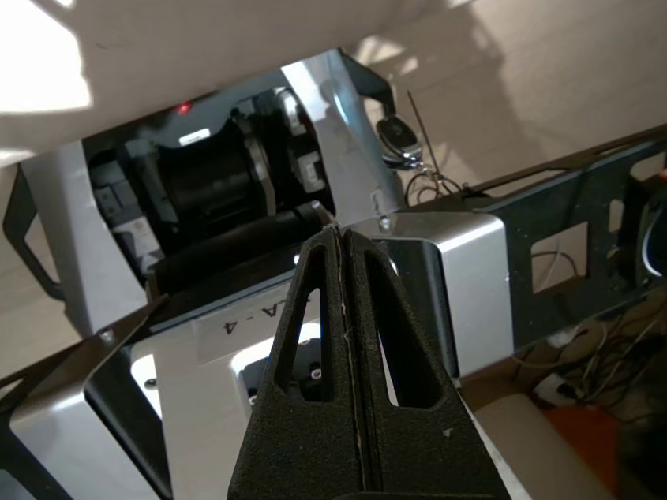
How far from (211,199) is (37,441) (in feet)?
1.618

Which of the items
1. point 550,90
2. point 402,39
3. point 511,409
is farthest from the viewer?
point 511,409

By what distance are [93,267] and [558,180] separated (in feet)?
1.996

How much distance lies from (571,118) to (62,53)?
3.815 ft

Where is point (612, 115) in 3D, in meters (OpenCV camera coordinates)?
(0.600, -0.291, 1.158)

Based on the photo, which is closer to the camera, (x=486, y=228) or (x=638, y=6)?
(x=486, y=228)

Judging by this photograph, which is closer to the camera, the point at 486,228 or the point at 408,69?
the point at 486,228

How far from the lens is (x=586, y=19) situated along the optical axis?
1.019 metres

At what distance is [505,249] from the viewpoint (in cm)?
38.2

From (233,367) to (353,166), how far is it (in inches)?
20.62

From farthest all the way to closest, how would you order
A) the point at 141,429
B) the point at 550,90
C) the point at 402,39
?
the point at 550,90 → the point at 402,39 → the point at 141,429

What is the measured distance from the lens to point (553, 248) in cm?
41.9

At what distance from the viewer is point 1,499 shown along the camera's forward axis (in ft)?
1.142

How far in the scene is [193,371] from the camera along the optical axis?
0.311 metres

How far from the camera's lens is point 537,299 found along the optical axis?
1.399 feet

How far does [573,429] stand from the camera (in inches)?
64.02

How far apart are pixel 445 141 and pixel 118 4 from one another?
37.87 inches

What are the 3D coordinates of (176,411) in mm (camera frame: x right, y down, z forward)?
(-90, 93, 287)

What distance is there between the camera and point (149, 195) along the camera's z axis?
741mm

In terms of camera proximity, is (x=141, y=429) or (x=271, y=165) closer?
(x=141, y=429)

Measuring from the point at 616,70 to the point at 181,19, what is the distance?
1.167 meters

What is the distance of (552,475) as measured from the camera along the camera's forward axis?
1439mm

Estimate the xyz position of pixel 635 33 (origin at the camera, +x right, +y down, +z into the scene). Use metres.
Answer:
(0.595, -0.428, 1.066)
